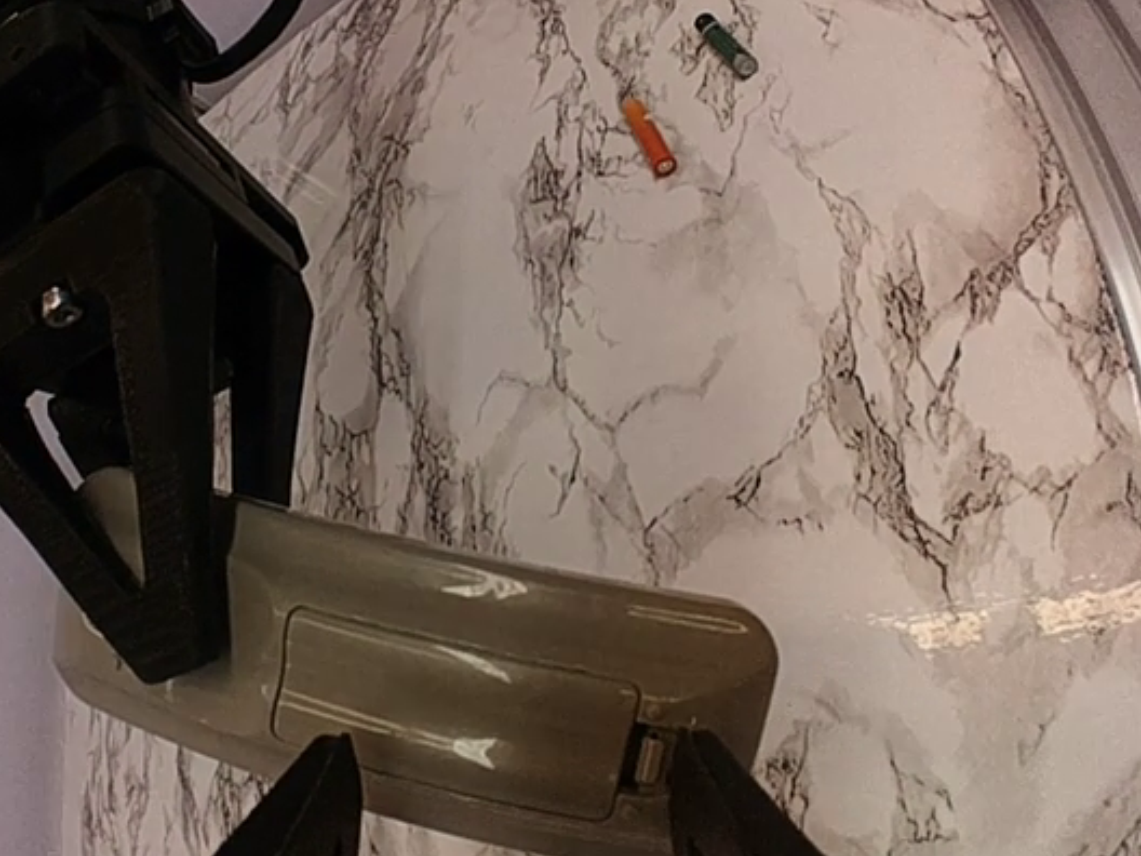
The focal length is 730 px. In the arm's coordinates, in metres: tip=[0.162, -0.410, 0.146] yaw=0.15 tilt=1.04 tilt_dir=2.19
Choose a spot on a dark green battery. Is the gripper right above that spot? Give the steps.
Dark green battery: at (740, 61)
Spot straight below the gripper: (541, 767)
Gap right in the image ≈ 0.030 m
Gap up in the image ≈ 0.247 m
Image right, in the arm's axes = (cos(yaw), sin(yaw)) = (cos(0.15), sin(0.15)) = (0.989, 0.149)
Image up, in the arm's axes = (-sin(yaw), cos(yaw)) = (-0.149, 0.989)
Move = gap right * image right + gap up * image up = 0.030 * (0.989, 0.149) + 0.247 * (-0.149, 0.989) = (-0.007, 0.249) m
Target = tip + move = (0.162, -0.410) + (-0.007, 0.249) = (0.155, -0.161) m
Distance to move = sqrt((-0.007)^2 + 0.249^2) = 0.249 m
Lined up (within 0.02 m)? 0.249 >= 0.02, so no
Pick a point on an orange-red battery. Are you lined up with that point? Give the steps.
Orange-red battery: at (649, 137)
Spot straight below the gripper: (541, 767)
Gap right in the image ≈ -0.017 m (measured in the arm's xy plane; from this camera angle, the point appears right of the landing spot)
Gap up in the image ≈ 0.228 m
Image right, in the arm's axes = (cos(yaw), sin(yaw)) = (cos(0.15), sin(0.15)) = (0.989, 0.149)
Image up, in the arm's axes = (-sin(yaw), cos(yaw)) = (-0.149, 0.989)
Move = gap right * image right + gap up * image up = -0.017 * (0.989, 0.149) + 0.228 * (-0.149, 0.989) = (-0.051, 0.223) m
Target = tip + move = (0.162, -0.410) + (-0.051, 0.223) = (0.111, -0.187) m
Distance to move = sqrt((-0.051)^2 + 0.223^2) = 0.229 m
Lined up (within 0.02 m)? 0.229 >= 0.02, so no
